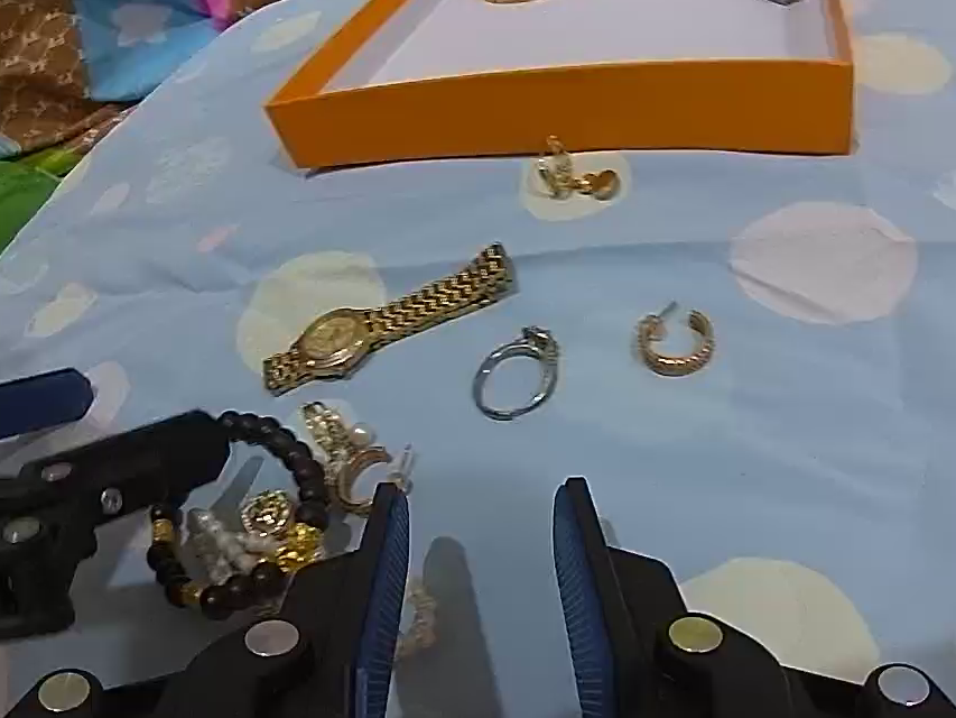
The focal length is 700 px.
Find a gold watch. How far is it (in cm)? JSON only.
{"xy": [342, 337], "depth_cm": 19.3}
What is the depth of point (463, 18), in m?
0.331
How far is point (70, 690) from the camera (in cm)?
6.1
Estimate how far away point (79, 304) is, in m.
0.268
